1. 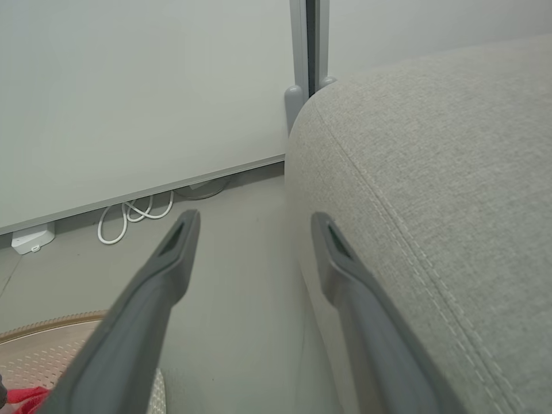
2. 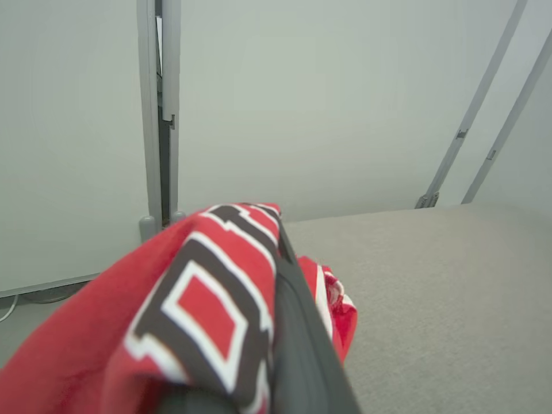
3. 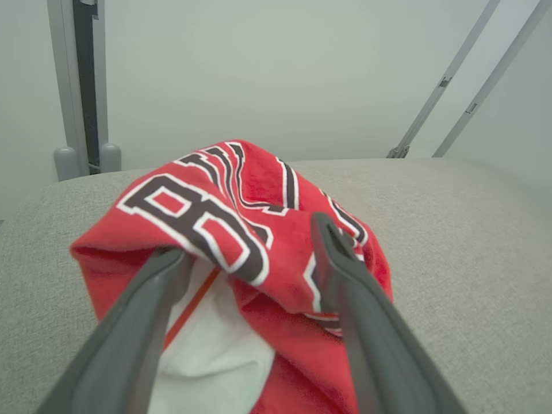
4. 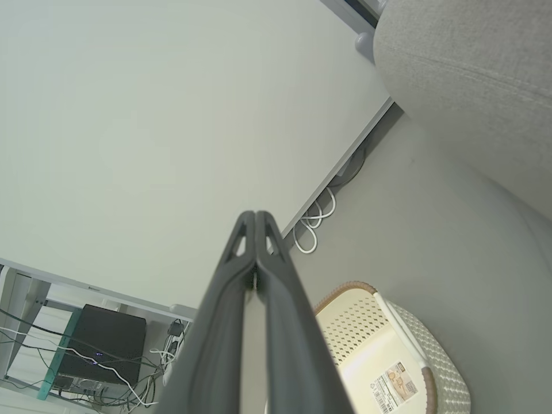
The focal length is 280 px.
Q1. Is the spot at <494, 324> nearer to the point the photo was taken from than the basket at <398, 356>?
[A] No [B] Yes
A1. B

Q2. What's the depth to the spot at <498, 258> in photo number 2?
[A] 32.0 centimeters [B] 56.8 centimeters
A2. B

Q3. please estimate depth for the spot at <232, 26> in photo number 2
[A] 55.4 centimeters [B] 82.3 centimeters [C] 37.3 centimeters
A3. A

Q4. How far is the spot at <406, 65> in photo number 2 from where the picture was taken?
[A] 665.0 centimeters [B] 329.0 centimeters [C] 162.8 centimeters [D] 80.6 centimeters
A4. D

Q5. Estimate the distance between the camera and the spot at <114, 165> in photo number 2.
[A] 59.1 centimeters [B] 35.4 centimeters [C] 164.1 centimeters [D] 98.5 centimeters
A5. A

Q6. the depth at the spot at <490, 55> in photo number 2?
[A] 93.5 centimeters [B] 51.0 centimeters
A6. A

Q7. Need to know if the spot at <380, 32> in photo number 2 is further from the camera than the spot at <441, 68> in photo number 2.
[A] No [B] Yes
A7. A

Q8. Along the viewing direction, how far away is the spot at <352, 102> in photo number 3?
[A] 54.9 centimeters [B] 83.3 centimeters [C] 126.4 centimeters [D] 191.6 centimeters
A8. B

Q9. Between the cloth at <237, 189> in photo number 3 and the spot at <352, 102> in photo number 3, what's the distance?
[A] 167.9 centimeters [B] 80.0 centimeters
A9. B

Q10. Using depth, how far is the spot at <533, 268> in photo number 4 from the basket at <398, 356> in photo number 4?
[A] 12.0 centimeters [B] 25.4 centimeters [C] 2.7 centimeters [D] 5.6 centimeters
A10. B

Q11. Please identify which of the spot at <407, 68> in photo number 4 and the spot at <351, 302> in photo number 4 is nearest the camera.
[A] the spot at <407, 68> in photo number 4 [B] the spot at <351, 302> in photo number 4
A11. A

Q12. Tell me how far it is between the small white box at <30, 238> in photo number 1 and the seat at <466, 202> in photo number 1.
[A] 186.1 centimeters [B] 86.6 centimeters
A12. B

